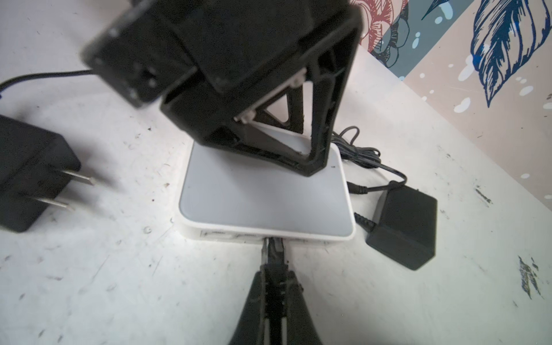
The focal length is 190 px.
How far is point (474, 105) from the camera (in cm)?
36.2
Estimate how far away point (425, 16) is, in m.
0.35
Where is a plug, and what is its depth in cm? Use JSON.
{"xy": [403, 234], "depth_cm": 13.1}
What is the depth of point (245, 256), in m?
0.11
